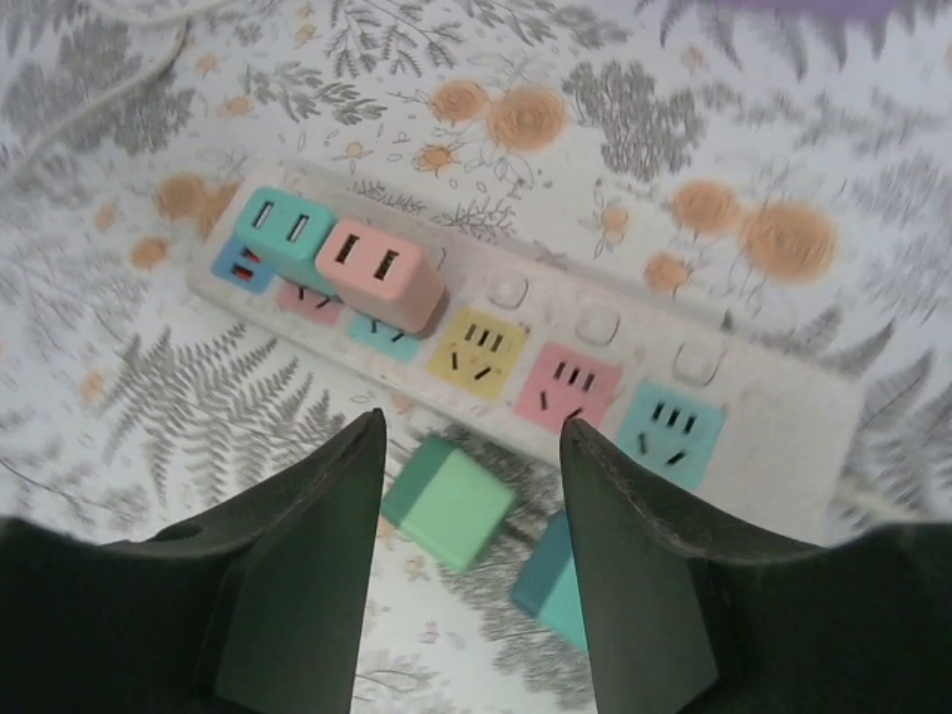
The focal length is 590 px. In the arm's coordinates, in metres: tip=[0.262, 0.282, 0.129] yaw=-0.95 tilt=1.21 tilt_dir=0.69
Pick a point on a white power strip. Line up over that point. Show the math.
White power strip: pixel (759, 394)
Going straight down, the gripper lands at: (526, 485)
Offset right in the picture ≈ 0.094 m
Offset up in the picture ≈ 0.028 m
Picture right, in the arm's axes = (cos(yaw), sin(yaw)) = (cos(-0.95), sin(-0.95)) = (0.582, -0.813)
Picture up, in the arm's axes = (-sin(yaw), cos(yaw)) = (0.813, 0.582)
Move = offset right × picture right + offset up × picture up = 0.094 × (0.582, -0.813) + 0.028 × (0.813, 0.582) = (0.077, -0.060) m
Goal = tip + move = (0.262, 0.282) + (0.077, -0.060) = (0.339, 0.222) m
Length of the move = √(0.077² + (-0.060)²) = 0.098 m
Lined up to begin with (within 0.02 m)? 0.098 ≥ 0.02, so no
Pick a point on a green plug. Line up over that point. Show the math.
Green plug: pixel (446, 506)
Going straight down, the gripper lands at: (526, 485)
Offset right in the picture ≈ -0.030 m
Offset up in the picture ≈ -0.011 m
Picture right, in the arm's axes = (cos(yaw), sin(yaw)) = (cos(-0.95), sin(-0.95)) = (0.582, -0.813)
Picture up, in the arm's axes = (-sin(yaw), cos(yaw)) = (0.813, 0.582)
Move = offset right × picture right + offset up × picture up = -0.030 × (0.582, -0.813) + (-0.011) × (0.813, 0.582) = (-0.026, 0.018) m
Goal = tip + move = (0.262, 0.282) + (-0.026, 0.018) = (0.236, 0.300) m
Length of the move = √((-0.026)² + 0.018²) = 0.032 m
Lined up to begin with (within 0.02 m)? 0.032 ≥ 0.02, so no
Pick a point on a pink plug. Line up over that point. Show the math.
Pink plug: pixel (380, 268)
Going straight down, the gripper lands at: (526, 485)
Offset right in the picture ≈ -0.045 m
Offset up in the picture ≈ 0.071 m
Picture right, in the arm's axes = (cos(yaw), sin(yaw)) = (cos(-0.95), sin(-0.95)) = (0.582, -0.813)
Picture up, in the arm's axes = (-sin(yaw), cos(yaw)) = (0.813, 0.582)
Move = offset right × picture right + offset up × picture up = -0.045 × (0.582, -0.813) + 0.071 × (0.813, 0.582) = (0.032, 0.078) m
Goal = tip + move = (0.262, 0.282) + (0.032, 0.078) = (0.294, 0.360) m
Length of the move = √(0.032² + 0.078²) = 0.084 m
Lined up to begin with (within 0.02 m)? 0.084 ≥ 0.02, so no
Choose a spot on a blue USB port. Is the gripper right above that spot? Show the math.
Blue USB port: pixel (238, 265)
Going straight down, the gripper lands at: (526, 485)
Offset right in the picture ≈ -0.136 m
Offset up in the picture ≈ 0.104 m
Picture right, in the arm's axes = (cos(yaw), sin(yaw)) = (cos(-0.95), sin(-0.95)) = (0.582, -0.813)
Picture up, in the arm's axes = (-sin(yaw), cos(yaw)) = (0.813, 0.582)
Move = offset right × picture right + offset up × picture up = -0.136 × (0.582, -0.813) + 0.104 × (0.813, 0.582) = (0.005, 0.171) m
Goal = tip + move = (0.262, 0.282) + (0.005, 0.171) = (0.267, 0.453) m
Length of the move = √(0.005² + 0.171²) = 0.171 m
Lined up (within 0.02 m)? 0.171 ≥ 0.02, so no
